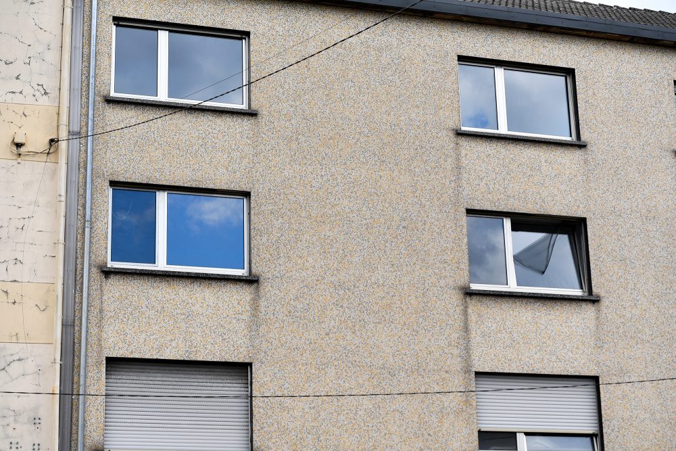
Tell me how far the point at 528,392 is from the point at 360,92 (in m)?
4.89

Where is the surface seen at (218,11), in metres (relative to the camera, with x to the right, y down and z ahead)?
(-1.73, -3.09, 15.50)

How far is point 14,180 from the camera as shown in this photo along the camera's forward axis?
13727 millimetres

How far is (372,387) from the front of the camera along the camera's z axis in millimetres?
14148

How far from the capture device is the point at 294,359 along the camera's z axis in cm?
1399

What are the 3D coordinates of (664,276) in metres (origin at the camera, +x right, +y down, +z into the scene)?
(4.83, 0.76, 15.91)

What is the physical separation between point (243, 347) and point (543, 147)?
5.63 m

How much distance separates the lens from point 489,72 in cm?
1673

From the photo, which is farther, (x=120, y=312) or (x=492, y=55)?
(x=492, y=55)

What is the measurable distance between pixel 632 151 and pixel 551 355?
12.1 feet

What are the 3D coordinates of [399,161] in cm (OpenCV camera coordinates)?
(89, -91, 1539)

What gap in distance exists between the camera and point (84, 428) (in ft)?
42.7

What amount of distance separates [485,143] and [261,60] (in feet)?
11.6

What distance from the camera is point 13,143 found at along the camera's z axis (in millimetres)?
13867

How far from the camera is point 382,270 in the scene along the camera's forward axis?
14734mm

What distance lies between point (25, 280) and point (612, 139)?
29.4 feet

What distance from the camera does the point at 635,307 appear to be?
1561cm

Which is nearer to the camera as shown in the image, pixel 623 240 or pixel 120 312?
pixel 120 312

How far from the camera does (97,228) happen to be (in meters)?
13.9

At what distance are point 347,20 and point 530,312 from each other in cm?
508
